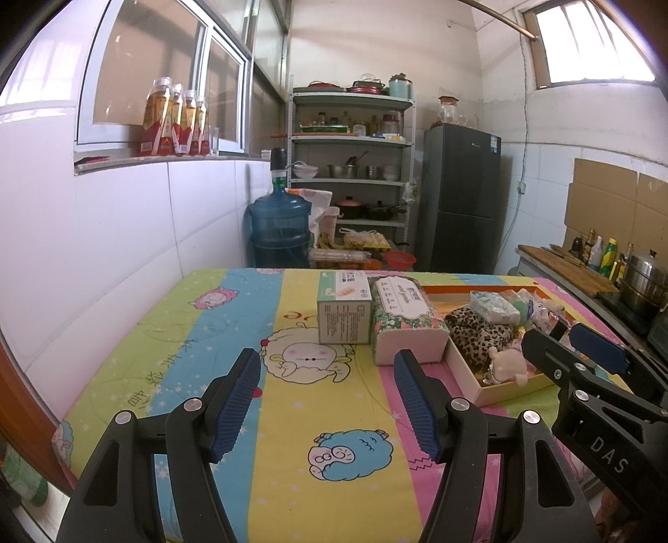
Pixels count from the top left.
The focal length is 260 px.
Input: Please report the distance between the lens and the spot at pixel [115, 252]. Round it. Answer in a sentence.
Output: In camera coordinates, the spot at pixel [115, 252] has a depth of 31 cm.
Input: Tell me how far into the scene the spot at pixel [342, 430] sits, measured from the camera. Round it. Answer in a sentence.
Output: The spot at pixel [342, 430] appears at a camera distance of 21 cm.
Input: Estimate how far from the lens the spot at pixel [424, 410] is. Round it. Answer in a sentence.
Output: Looking through the camera, the spot at pixel [424, 410] is about 8 cm away.
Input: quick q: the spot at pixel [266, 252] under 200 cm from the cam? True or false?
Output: true
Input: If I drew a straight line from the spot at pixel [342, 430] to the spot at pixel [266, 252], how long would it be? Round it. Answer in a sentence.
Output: The distance of the spot at pixel [342, 430] from the spot at pixel [266, 252] is about 97 cm.
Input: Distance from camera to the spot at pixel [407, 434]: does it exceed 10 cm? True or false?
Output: true
